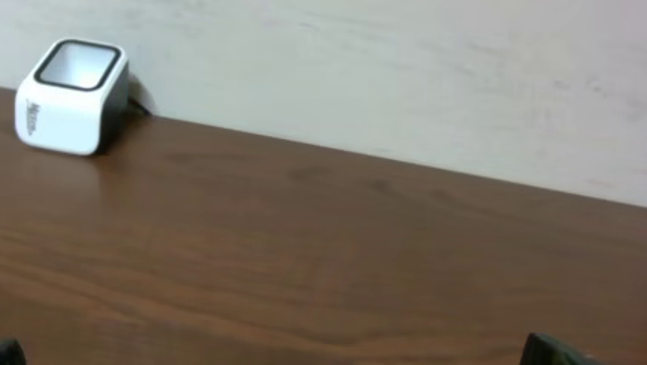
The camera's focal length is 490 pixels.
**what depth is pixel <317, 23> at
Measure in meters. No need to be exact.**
Approximately 0.56 m.

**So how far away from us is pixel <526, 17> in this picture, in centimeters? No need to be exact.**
56 cm from the camera.

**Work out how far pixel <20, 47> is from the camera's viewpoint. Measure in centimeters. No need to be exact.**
I'd say 56 cm.

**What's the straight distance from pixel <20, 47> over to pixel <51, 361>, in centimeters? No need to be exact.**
Roughly 46 cm.

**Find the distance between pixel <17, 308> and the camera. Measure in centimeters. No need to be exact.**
About 29 cm from the camera.

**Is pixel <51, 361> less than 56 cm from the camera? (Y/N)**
Y.

